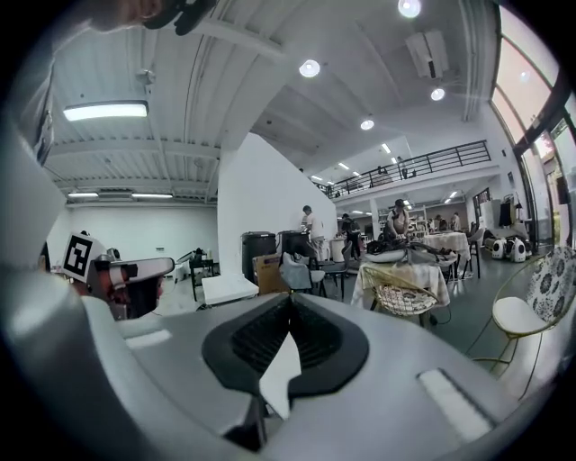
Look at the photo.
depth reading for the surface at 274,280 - 2.02 m
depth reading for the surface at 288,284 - 1.57 m
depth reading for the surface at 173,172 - 2.51 m
